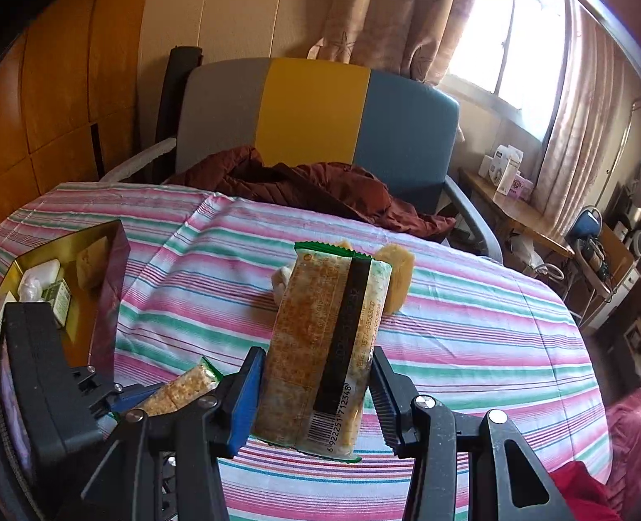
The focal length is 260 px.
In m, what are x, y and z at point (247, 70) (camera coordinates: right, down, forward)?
(-0.276, -0.759, 0.772)

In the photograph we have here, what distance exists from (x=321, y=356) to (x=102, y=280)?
336 mm

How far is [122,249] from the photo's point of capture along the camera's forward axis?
0.937ft

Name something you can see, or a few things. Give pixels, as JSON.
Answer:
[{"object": "gold-lined box", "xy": [67, 243]}]

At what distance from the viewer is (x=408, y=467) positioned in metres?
0.17

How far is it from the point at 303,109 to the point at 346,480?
997 millimetres

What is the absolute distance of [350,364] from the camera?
9.9 centimetres

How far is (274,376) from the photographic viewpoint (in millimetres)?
100

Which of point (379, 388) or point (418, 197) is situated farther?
point (418, 197)

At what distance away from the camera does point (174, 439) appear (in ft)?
0.18

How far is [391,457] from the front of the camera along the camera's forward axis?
7.02 inches

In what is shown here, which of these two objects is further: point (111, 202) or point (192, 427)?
point (111, 202)

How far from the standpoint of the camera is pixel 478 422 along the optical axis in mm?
62

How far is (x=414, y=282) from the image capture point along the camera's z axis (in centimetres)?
38.0

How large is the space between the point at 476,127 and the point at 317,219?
113.3cm

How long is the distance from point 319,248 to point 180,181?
60.3 centimetres

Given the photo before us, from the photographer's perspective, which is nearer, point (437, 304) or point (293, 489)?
point (293, 489)

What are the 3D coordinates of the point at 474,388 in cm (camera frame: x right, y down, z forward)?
(19.5, 15.4, 24.7)
